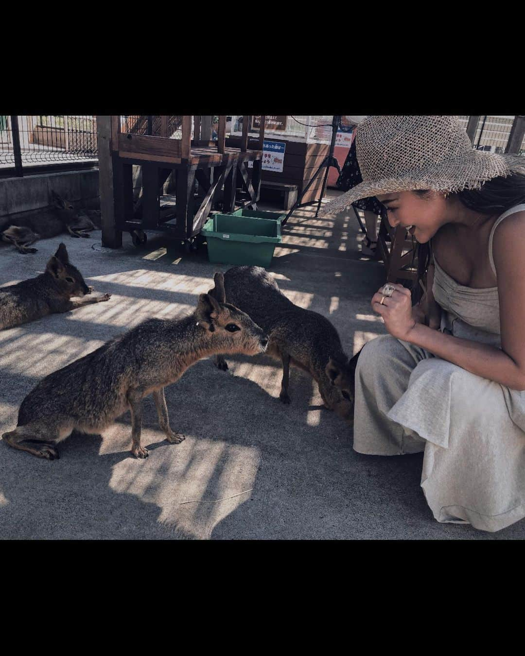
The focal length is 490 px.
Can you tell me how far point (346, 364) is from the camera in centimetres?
321

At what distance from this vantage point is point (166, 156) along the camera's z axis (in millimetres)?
5656

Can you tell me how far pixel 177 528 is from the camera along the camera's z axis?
2.20 meters

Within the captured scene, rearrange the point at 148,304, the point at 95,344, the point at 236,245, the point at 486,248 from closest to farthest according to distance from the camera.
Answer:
the point at 486,248
the point at 95,344
the point at 148,304
the point at 236,245

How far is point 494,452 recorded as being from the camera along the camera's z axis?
2061 millimetres

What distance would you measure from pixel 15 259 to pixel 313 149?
674 cm

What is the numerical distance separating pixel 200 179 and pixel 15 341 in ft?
13.1

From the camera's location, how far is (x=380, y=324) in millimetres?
4707

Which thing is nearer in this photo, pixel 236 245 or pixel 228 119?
pixel 236 245

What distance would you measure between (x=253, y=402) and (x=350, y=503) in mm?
1057

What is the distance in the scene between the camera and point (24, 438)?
2521 millimetres

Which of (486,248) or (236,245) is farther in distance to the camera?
(236,245)

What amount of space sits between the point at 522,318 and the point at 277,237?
4.01 metres

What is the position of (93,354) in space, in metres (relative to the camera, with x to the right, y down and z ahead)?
(-0.96, 0.15, 2.80)

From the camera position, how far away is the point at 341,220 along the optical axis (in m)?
10.0

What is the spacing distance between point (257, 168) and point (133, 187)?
8.37ft

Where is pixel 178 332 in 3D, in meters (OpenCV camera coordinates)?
(-0.47, 0.03, 2.76)

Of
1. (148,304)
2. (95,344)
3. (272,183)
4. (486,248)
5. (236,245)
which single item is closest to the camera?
(486,248)

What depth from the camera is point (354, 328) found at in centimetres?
455

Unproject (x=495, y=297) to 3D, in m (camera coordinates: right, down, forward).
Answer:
(1.01, -0.13, 2.14)

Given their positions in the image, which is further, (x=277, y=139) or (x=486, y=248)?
(x=277, y=139)

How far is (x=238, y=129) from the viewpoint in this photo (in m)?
10.8

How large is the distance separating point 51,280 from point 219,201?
4.34 metres
